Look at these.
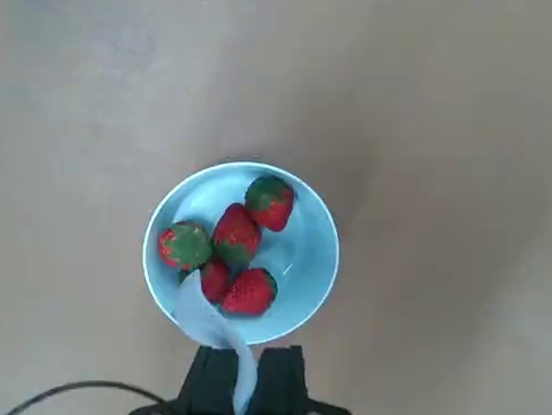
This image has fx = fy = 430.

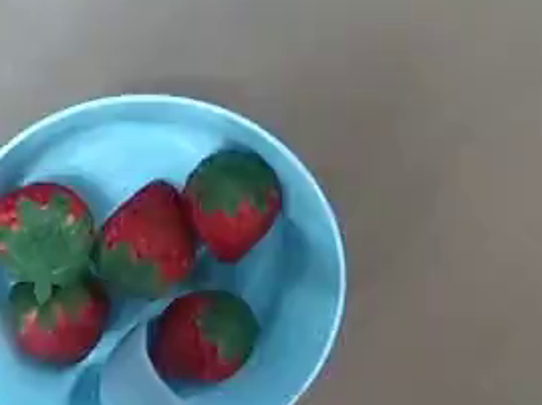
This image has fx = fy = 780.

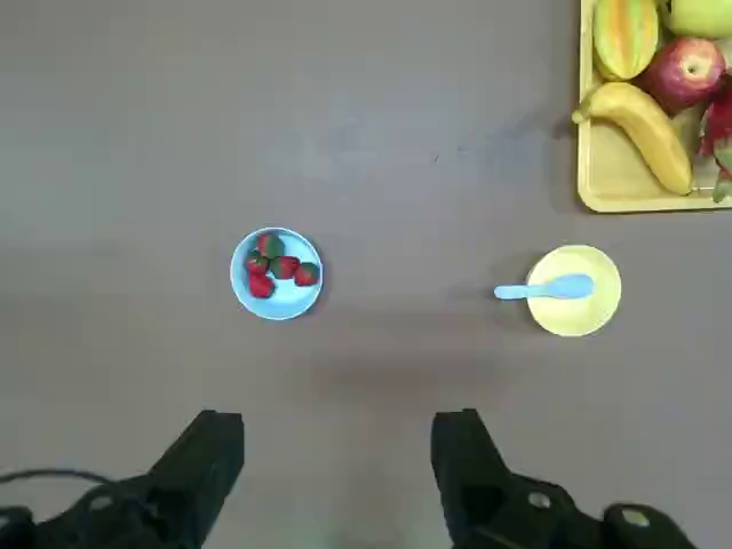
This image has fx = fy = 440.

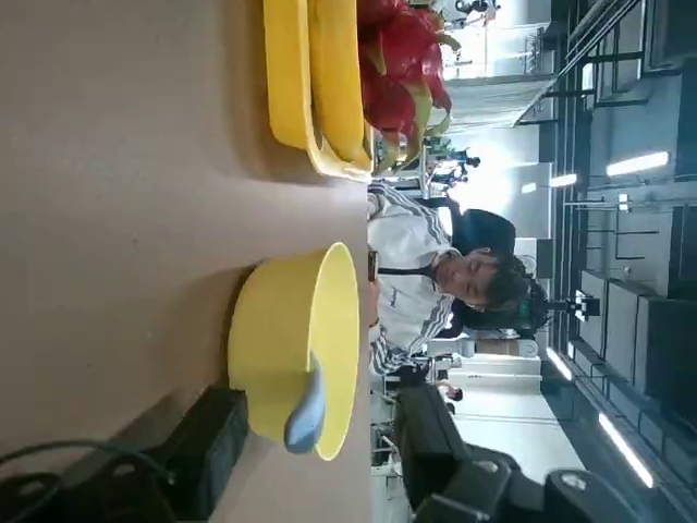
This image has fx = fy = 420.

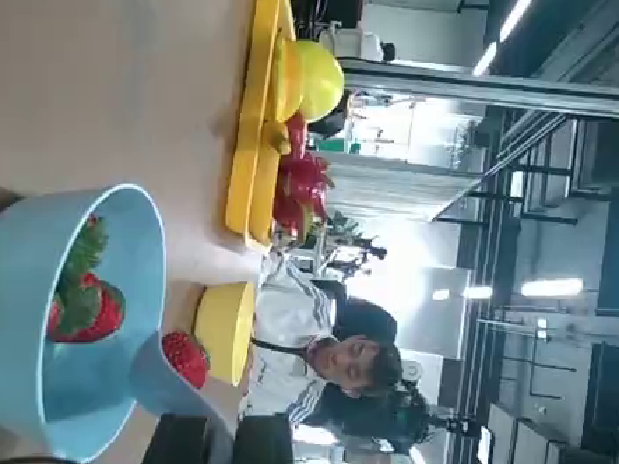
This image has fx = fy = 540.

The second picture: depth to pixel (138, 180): 26.3 centimetres
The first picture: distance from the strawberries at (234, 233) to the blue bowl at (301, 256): 5.7 centimetres
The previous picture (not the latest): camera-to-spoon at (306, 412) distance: 15.2 centimetres
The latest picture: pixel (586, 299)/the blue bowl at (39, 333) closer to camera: the blue bowl at (39, 333)
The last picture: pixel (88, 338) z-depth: 24.7 centimetres
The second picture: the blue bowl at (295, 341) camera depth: 25.7 centimetres
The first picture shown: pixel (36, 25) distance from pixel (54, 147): 7.3 centimetres
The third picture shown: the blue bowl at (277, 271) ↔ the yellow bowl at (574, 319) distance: 39.8 centimetres
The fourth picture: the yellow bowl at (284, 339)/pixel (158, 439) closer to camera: pixel (158, 439)
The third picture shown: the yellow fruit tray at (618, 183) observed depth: 58.3 centimetres
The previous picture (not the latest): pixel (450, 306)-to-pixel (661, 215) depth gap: 339.1 centimetres
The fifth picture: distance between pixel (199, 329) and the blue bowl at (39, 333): 39.3 centimetres
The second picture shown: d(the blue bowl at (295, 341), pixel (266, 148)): 6.6 centimetres
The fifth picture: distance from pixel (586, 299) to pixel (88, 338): 616.7 centimetres
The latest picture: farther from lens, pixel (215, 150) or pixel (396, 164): pixel (396, 164)
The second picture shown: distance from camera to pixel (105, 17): 25.8 centimetres
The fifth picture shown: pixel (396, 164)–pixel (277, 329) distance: 450.7 centimetres
